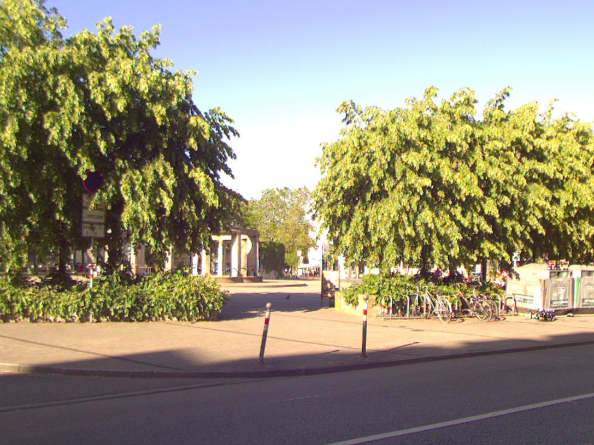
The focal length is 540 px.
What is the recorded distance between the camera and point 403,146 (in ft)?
52.9

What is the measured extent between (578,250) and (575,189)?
6546 mm

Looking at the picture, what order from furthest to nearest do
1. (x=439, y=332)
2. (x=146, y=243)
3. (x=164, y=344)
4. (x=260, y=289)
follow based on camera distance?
(x=260, y=289) → (x=146, y=243) → (x=439, y=332) → (x=164, y=344)

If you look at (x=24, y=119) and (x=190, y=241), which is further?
(x=190, y=241)

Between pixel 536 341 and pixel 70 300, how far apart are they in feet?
35.6

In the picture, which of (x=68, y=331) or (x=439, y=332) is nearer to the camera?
(x=68, y=331)

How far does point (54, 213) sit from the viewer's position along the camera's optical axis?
1259 cm

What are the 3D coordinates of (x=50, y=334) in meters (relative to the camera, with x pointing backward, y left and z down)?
(-10.56, 4.93, 2.15)

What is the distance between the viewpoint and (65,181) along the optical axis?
13243 mm

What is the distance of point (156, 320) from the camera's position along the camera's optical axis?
13154 mm

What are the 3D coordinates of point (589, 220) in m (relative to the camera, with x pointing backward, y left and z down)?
(-19.43, -10.49, -0.04)

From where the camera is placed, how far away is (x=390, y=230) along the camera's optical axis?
16046mm

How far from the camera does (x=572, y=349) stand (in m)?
10.6

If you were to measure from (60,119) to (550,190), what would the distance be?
1523cm

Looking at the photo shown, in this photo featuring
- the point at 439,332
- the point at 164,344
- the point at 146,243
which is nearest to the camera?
the point at 164,344

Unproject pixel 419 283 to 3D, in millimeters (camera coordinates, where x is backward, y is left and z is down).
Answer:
(-16245, -3704, 1788)

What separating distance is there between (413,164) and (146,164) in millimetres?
7174

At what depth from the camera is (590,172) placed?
1981 cm

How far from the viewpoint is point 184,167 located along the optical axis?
14164mm

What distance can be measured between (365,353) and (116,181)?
24.9ft

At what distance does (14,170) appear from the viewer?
11979 mm

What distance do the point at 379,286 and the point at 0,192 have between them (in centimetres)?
1016
